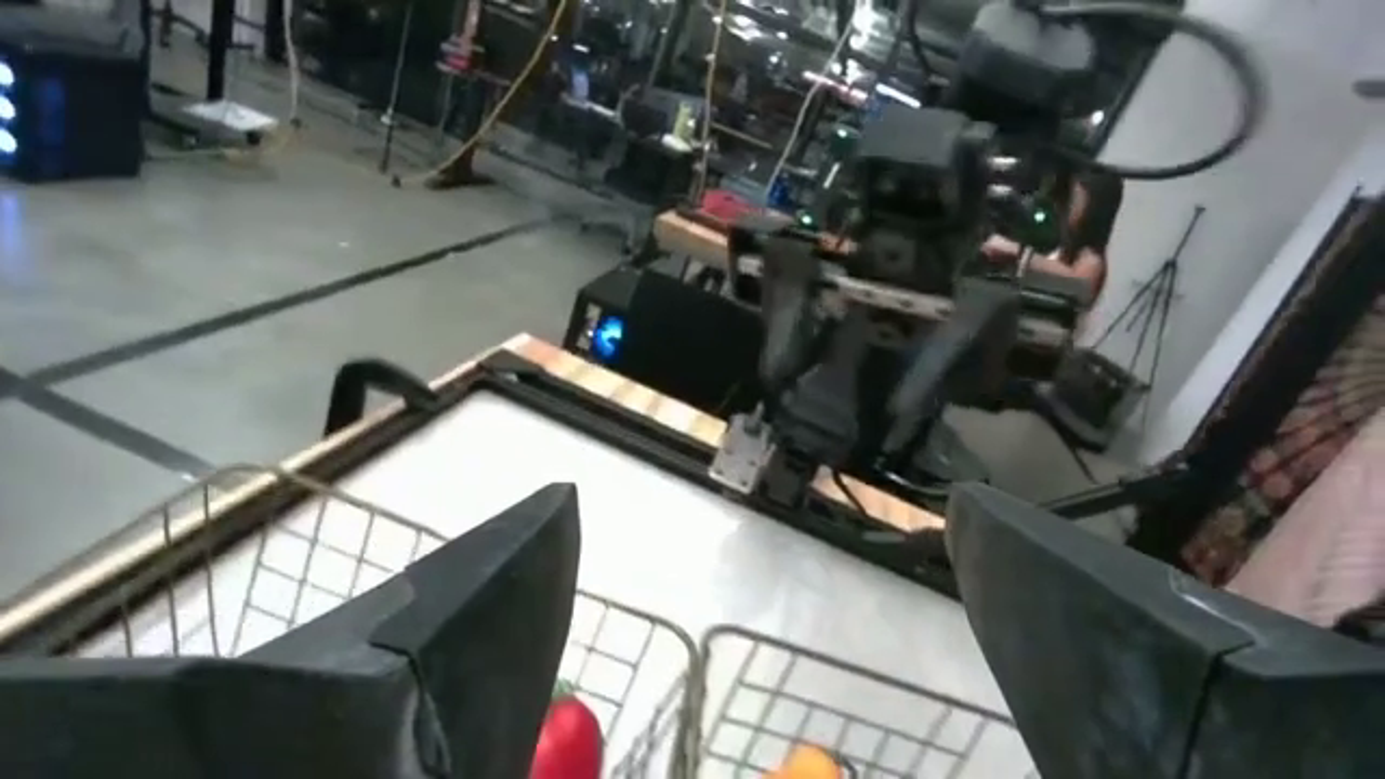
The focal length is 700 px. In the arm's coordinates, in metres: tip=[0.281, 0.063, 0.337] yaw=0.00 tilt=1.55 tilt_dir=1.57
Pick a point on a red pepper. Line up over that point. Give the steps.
Red pepper: at (570, 736)
Spot straight below the gripper: below the image
Gap right in the image: about 0.011 m
Gap up in the image: about 0.174 m
Image right, in the arm's axes = (cos(yaw), sin(yaw)) = (cos(0.00), sin(0.00)) = (1.000, 0.000)
Image up, in the arm's axes = (-sin(yaw), cos(yaw)) = (0.000, 1.000)
Move = gap right * image right + gap up * image up = 0.011 * (1.000, 0.000) + 0.174 * (0.000, 1.000) = (0.011, 0.174) m
Target = tip + move = (0.281, 0.063) + (0.011, 0.174) = (0.292, 0.237) m
Distance to move = sqrt(0.011^2 + 0.174^2) = 0.174 m
Lined up before moving (within 0.02 m)? 0.174 >= 0.02, so no
